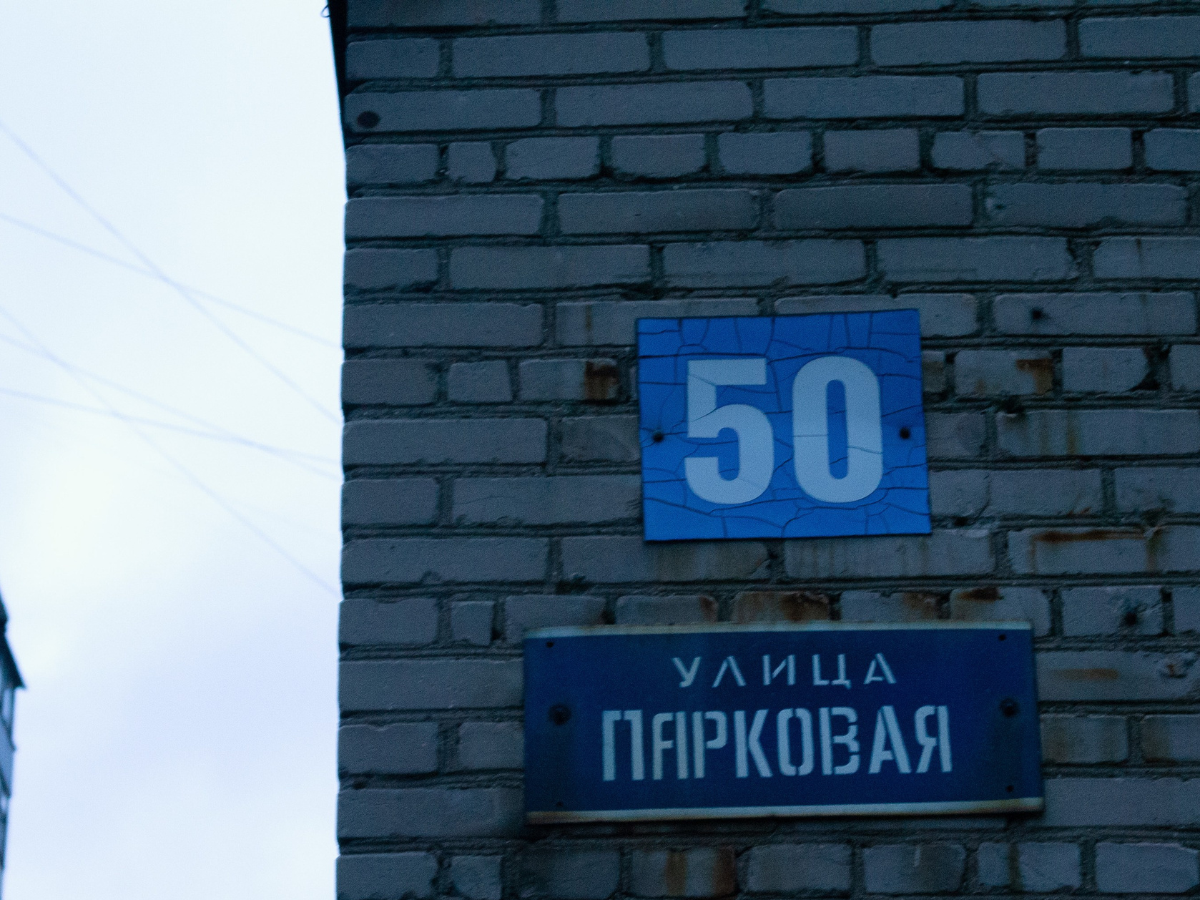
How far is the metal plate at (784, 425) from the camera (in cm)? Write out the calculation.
Endpoints: (638, 425), (924, 424)
Actual span ~ 34.6 cm
Span in pixels = sqrt((924 - 638)**2 + (425 - 424)**2) = 286 px
Focal length ~ 3910 px
Depth = focal length * actual span / span in pixels = 3910 * 34.6 / 286 = 473.0 cm
